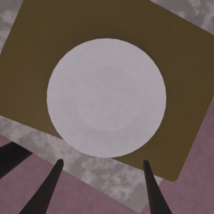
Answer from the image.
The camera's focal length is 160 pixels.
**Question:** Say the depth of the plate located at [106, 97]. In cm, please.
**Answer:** The camera is 37.4 centimetres from the plate located at [106, 97].

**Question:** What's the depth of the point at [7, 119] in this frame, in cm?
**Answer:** It's roughly 37.4 centimetres from the lens.

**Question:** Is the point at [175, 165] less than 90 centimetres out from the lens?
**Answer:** Yes

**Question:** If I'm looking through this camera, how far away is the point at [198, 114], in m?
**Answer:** Approximately 0.387 metres.

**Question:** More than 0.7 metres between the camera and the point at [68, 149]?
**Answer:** No

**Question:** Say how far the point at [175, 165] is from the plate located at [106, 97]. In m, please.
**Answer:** About 0.248 metres, straight-line.

